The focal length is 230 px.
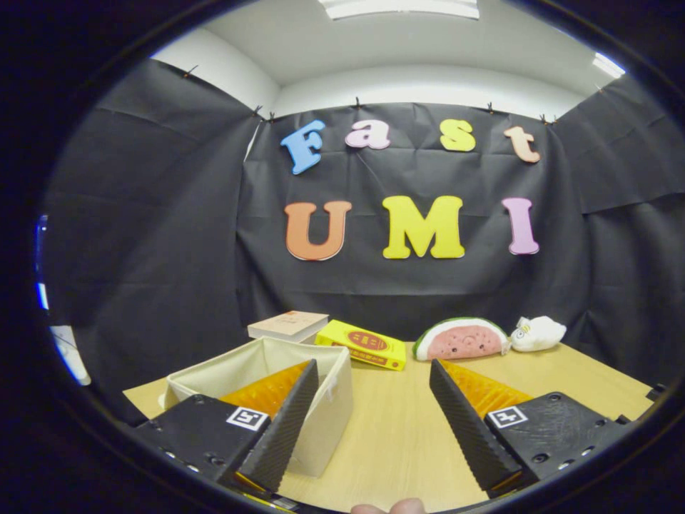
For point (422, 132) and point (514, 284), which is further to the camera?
point (422, 132)

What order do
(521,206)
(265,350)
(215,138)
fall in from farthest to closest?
(215,138) → (521,206) → (265,350)

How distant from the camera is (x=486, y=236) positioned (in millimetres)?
853

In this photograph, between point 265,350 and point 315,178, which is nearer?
point 265,350

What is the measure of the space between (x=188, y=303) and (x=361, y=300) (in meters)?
0.79

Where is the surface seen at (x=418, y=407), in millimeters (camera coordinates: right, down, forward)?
(140, 360, 355)

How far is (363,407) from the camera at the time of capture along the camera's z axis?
1.231ft

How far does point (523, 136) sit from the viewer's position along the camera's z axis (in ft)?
2.56

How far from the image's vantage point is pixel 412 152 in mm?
952

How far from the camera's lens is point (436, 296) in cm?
88.6

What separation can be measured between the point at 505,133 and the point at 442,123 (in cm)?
36.6

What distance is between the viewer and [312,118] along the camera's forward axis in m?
1.10

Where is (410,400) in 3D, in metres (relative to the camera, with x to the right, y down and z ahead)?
(0.131, 0.359, 0.387)

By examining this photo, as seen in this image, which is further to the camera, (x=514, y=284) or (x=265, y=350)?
(x=514, y=284)

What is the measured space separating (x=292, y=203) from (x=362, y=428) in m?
1.06

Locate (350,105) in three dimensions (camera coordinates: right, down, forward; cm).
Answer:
(-0.2, -101.1, 105.5)

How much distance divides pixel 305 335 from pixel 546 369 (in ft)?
2.38

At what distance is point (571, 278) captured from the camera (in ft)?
2.20

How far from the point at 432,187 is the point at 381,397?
3.080 ft

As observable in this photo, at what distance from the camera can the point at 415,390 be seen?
428mm

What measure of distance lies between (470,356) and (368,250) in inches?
24.87

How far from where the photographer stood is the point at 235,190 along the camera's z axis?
1.08 meters

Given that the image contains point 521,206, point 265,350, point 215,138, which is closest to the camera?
point 265,350
